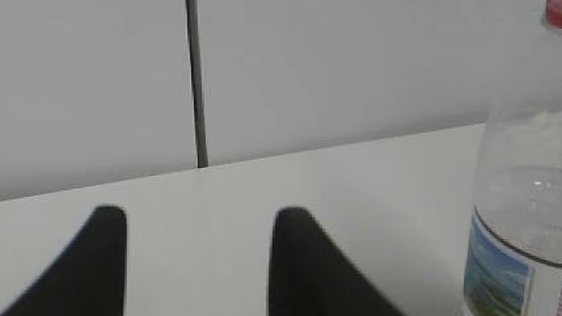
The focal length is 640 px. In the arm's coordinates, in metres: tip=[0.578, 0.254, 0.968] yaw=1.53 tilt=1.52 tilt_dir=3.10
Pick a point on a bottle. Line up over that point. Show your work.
Bottle: pixel (541, 245)
Where the gripper would land: below the image
Error right in the image ≈ 0.115 m
Error up in the image ≈ 0.090 m
Image right, in the arm's axes = (cos(yaw), sin(yaw)) = (cos(1.53), sin(1.53)) = (0.041, 0.999)
Image up, in the arm's axes = (-sin(yaw), cos(yaw)) = (-0.999, 0.041)
Move = error right * image right + error up * image up = 0.115 * (0.041, 0.999) + 0.090 * (-0.999, 0.041) = (-0.085, 0.119) m
Goal = tip + move = (0.578, 0.254) + (-0.085, 0.119) = (0.493, 0.373) m
Length of the move = sqrt((-0.085)^2 + 0.119^2) = 0.146 m
Lined up before moving (within 0.02 m)? 0.146 >= 0.02, so no
